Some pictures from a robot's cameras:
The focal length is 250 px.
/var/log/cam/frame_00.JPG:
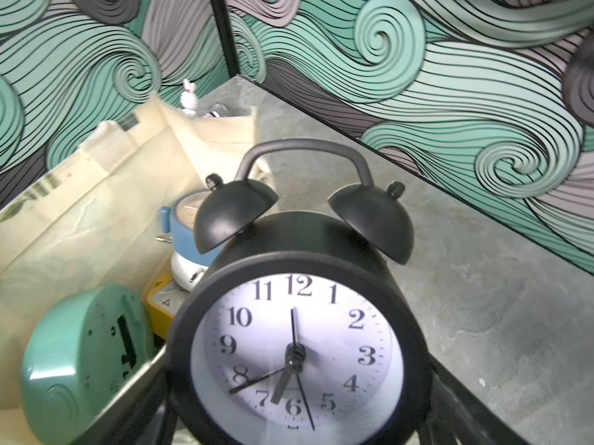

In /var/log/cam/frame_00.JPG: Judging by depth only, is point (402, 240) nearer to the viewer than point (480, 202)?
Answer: Yes.
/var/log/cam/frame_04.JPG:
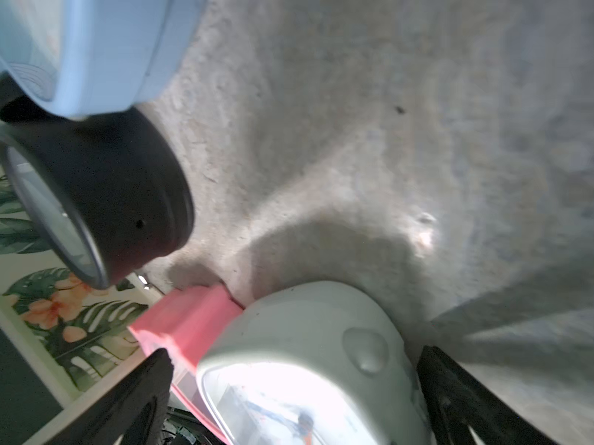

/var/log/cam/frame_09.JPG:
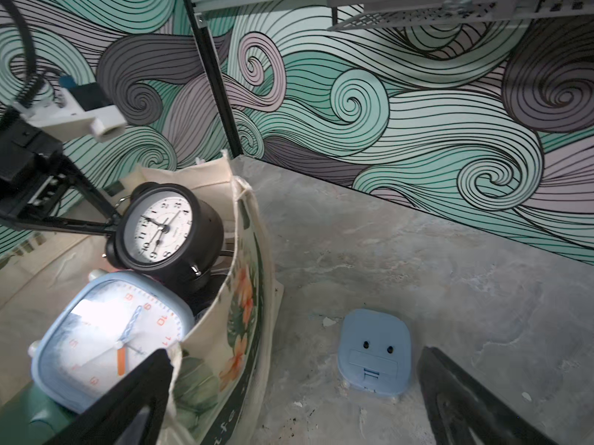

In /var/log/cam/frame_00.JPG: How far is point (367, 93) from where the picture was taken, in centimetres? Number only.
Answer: 52.0
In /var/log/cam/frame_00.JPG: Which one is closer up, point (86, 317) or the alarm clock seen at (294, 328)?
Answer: alarm clock seen at (294, 328)
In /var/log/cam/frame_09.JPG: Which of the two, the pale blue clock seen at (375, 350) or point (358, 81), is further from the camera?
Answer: point (358, 81)
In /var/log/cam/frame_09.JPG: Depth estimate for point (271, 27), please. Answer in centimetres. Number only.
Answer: 56.2
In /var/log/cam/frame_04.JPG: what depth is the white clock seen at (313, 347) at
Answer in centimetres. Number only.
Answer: 7.7
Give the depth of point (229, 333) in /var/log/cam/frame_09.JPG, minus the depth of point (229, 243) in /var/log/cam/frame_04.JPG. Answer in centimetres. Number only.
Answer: 4.2
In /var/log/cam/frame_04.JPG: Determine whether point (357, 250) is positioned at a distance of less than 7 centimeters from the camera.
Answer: No.
